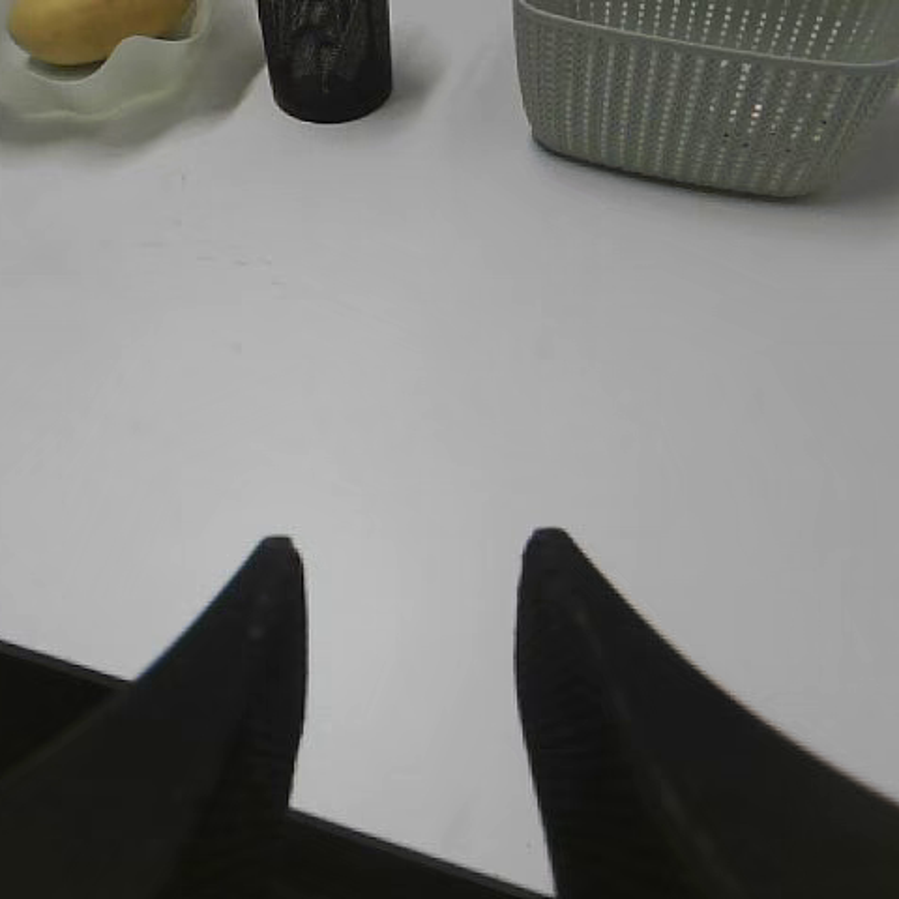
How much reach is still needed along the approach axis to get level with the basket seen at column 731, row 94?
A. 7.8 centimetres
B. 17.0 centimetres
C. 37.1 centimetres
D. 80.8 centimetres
C
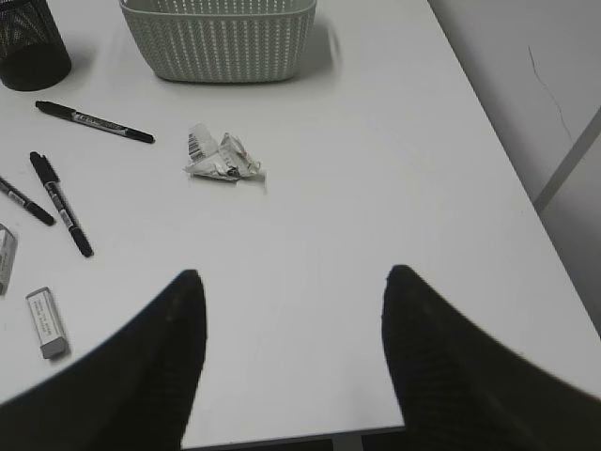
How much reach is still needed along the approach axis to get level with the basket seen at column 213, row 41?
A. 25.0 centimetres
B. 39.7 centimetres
B
